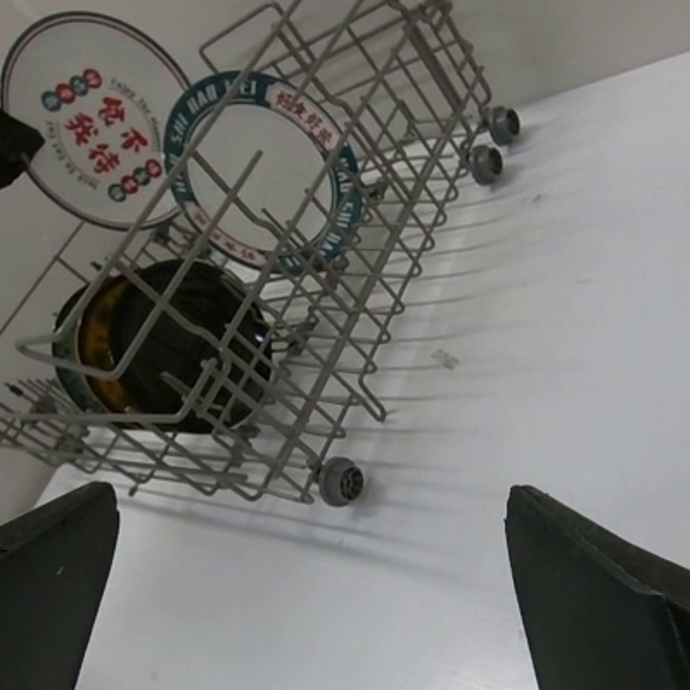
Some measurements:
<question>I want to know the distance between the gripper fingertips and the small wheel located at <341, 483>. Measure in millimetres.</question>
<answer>My estimate: 327 mm.</answer>
